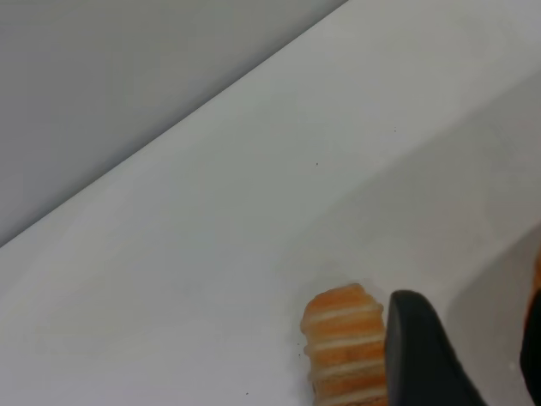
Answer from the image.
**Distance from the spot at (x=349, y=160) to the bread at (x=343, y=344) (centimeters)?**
17.3 cm

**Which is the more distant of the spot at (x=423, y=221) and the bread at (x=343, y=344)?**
the spot at (x=423, y=221)

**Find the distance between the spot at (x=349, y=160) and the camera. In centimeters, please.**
47.1 cm

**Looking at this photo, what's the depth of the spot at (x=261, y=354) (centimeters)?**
42.4 cm

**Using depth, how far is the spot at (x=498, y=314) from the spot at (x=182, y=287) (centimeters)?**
25.8 cm

